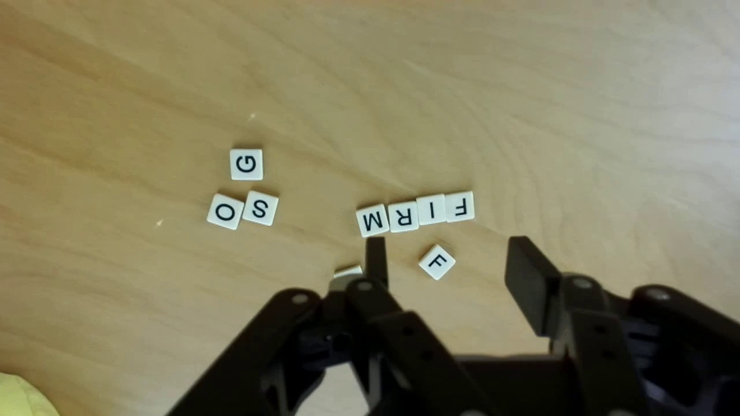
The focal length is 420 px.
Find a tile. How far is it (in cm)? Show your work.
Pixel: (227, 207)
Opposite edges: (210, 207), (240, 216)
Span in pixels = √((240 − 210)² + (216 − 207)²) = 31 px
Physical span ≈ 1.9 cm
Distance = focal length × physical span / span in pixels = 420 × 1.9 / 31 = 25.7 cm
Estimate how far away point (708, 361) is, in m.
0.100
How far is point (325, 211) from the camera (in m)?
0.274
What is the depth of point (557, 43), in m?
0.262
